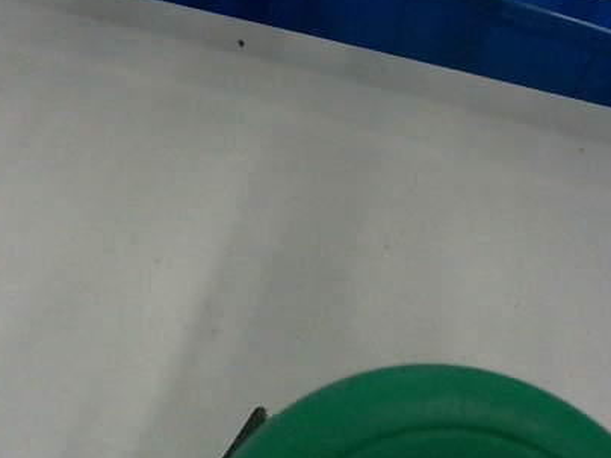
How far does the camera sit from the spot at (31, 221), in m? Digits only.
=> 0.276
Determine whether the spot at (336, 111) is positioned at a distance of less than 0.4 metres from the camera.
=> Yep.
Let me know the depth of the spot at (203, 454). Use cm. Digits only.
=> 21.2
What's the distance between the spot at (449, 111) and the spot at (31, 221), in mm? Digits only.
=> 229
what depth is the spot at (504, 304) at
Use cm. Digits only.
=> 27.0
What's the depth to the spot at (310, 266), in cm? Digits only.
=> 27.3
